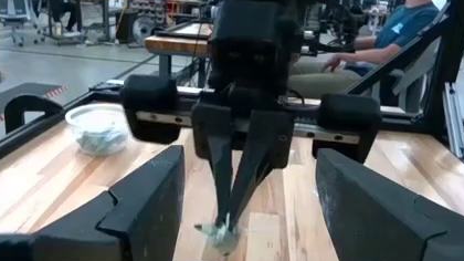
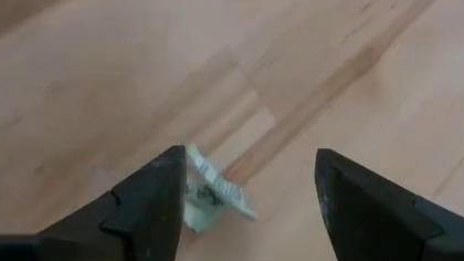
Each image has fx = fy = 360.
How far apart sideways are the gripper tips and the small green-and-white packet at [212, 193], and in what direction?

15 mm to the left

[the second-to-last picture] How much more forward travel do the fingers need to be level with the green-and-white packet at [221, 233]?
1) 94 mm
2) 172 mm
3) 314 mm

1

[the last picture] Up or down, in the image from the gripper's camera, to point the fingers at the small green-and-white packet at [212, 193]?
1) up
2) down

2

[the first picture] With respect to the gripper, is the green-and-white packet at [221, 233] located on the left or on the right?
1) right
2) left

2

